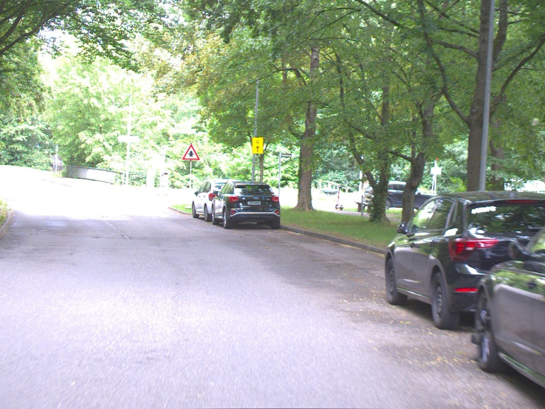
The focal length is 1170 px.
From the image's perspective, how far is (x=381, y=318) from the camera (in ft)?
43.9

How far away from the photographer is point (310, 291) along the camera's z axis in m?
16.6

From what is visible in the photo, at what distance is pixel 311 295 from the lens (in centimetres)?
1605

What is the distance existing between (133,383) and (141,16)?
23003 mm

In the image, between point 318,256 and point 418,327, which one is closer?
point 418,327

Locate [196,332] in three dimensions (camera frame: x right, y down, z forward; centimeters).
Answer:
(-79, 130, 1201)

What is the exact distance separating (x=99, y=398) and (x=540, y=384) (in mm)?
3020

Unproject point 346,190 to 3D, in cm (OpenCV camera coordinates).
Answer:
(449, -84, 7038)

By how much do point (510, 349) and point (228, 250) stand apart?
16963 millimetres

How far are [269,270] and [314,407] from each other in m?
12.4

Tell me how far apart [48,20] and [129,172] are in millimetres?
43686

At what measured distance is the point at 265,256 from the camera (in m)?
24.0

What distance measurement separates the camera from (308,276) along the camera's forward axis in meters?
19.1

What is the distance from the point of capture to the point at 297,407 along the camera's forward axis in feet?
26.3

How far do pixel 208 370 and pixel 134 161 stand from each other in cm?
7049

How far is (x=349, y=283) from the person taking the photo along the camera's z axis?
18.0m

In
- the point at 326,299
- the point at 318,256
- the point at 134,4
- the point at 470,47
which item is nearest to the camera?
the point at 326,299

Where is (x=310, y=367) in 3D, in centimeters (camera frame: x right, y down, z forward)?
(31, 134, 968)

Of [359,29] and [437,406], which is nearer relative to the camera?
[437,406]

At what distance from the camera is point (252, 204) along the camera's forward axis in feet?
120

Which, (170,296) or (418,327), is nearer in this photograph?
(418,327)

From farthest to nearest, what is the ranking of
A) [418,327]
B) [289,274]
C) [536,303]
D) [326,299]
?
1. [289,274]
2. [326,299]
3. [418,327]
4. [536,303]

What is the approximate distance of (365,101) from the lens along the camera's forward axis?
38.0m
